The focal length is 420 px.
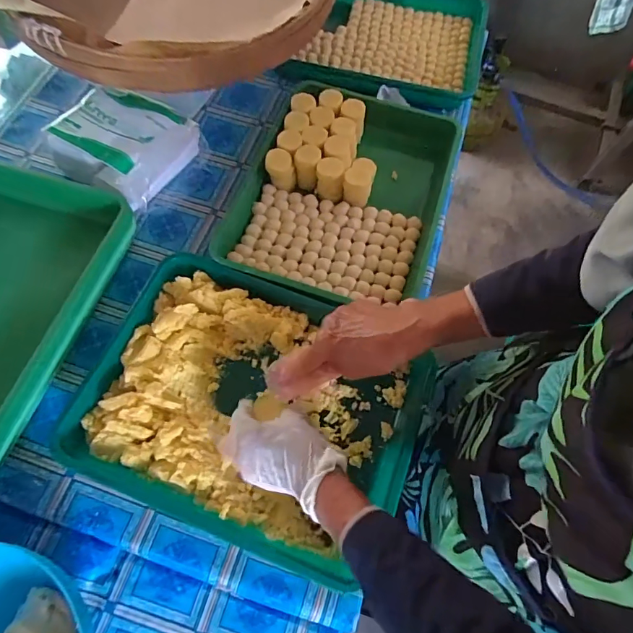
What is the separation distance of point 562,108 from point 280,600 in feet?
5.91

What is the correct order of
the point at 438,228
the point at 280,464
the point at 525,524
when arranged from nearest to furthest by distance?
the point at 525,524
the point at 280,464
the point at 438,228

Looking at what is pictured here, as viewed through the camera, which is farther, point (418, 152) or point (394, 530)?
point (418, 152)

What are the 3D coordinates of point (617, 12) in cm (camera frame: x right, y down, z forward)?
(75.0, -75.7, 105.5)

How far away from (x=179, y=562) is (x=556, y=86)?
1980 millimetres

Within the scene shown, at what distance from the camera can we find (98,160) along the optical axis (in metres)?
0.56

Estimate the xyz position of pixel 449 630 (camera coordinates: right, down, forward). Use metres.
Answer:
(0.086, 0.204, 0.275)

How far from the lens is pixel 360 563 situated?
12.42 inches

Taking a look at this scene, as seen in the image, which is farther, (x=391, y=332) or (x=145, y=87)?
(x=145, y=87)

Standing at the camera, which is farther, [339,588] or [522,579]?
[339,588]

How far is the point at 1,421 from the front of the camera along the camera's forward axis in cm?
45.3

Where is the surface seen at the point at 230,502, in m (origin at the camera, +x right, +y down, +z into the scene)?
(-0.088, 0.189, 0.430)

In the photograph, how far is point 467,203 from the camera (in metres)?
1.47

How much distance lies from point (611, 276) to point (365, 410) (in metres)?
0.30

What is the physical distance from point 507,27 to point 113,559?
181.4 cm

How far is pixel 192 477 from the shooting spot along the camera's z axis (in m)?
0.43

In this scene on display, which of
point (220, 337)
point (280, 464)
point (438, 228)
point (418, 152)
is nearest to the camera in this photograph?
point (280, 464)

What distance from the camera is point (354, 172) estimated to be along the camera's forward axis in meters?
0.58

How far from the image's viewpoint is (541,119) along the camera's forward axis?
158.8cm

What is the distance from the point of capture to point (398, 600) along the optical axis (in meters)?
0.29

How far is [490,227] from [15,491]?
1438 mm

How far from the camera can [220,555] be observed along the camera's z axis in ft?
1.46

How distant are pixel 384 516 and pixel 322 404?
16.4 centimetres
